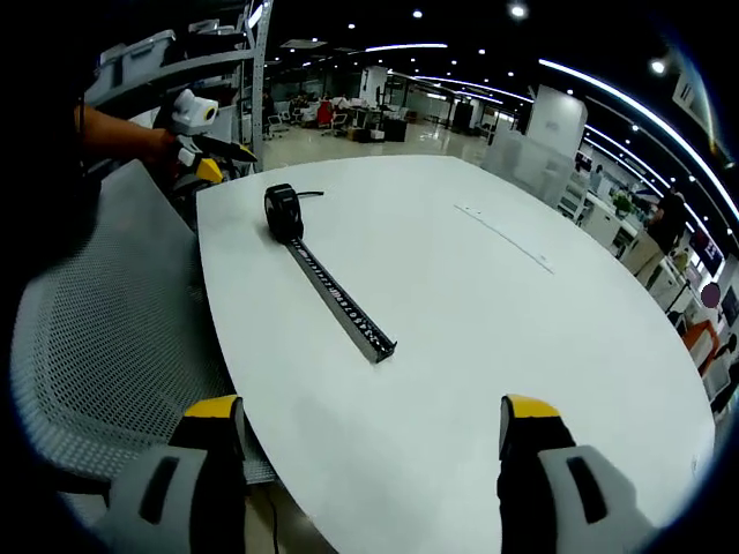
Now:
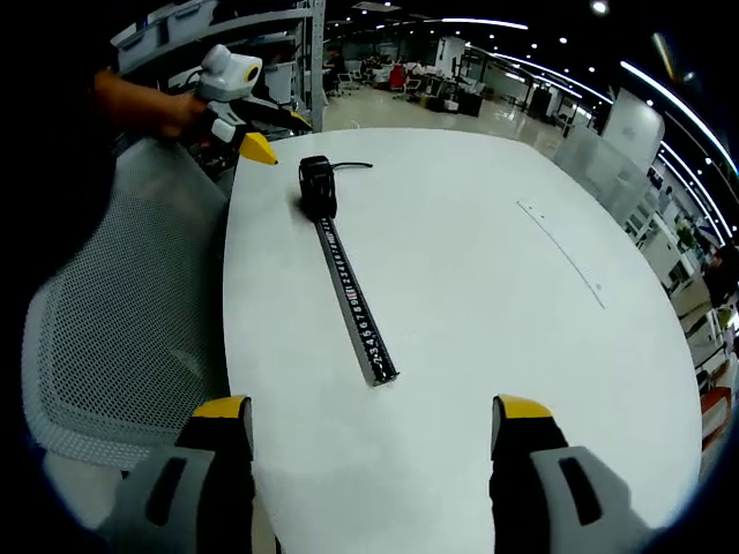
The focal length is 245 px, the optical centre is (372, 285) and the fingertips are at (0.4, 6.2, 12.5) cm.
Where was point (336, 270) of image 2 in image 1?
[316, 278]
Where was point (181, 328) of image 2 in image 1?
[174, 342]
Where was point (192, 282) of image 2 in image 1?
[178, 302]
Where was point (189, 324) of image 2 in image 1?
[181, 340]
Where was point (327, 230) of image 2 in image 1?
[298, 248]
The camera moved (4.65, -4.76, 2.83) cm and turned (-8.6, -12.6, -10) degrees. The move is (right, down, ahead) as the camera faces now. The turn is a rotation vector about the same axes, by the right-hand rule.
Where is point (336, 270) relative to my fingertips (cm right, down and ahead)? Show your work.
Match in image 1: (316, 278)
Lens distortion: small
Without the rotation = (316, 278) rotated by (8.6, 12.6, 10) degrees = (375, 236)
Parallax in x = 375 - 336 = 39 px
Pixels from centre = 375 - 372 = 3 px
Depth = (focal length * move right - pixels from centre * move ahead) / parallax = (245 * 4.65 - 3 * 2.83) / 39 = (1139.25 - 8.49) / 39 = 1130.76 / 39 = 29.0 cm
Right of the camera = (x - centre x) * depth / focal length = (336 - 372) * 29.0 / 245 = -4.3 cm
Down from the camera = (y - centre y) * depth / focal length = (270 - 285) * 29.0 / 245 = -1.8 cm
Offset = (right, down, depth) - fingertips = (-4.3, -1.8, 29.0) - (0.4, 6.2, 12.5) = (-4.7, -8.0, 16.5) cm
Would the fingertips close on that exact spot? no
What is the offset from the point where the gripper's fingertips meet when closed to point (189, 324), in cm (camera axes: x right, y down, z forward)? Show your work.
Match in image 1: (181, 340)
Lens distortion: noticeable, but triangulation still works here
Without the rotation = (181, 340) rotated by (8.6, 12.6, 10) degrees = (255, 273)
Parallax in x = 255 - 189 = 66 px
Pixels from centre = 255 - 372 = -117 px
Depth = (focal length * move right - pixels from centre * move ahead) / parallax = (245 * 4.65 - (-117) * 2.83) / 66 = (1139.25 - (-331.11)) / 66 = 1470.36 / 66 = 22.3 cm
Right of the camera ≈ -21.2 cm
Down from the camera ≈ 4.6 cm
Offset = (right, down, depth) - fingertips = (-21.2, 4.6, 22.3) - (0.4, 6.2, 12.5) = (-21.6, -1.6, 9.8) cm
Would the fingertips close on that exact spot? no
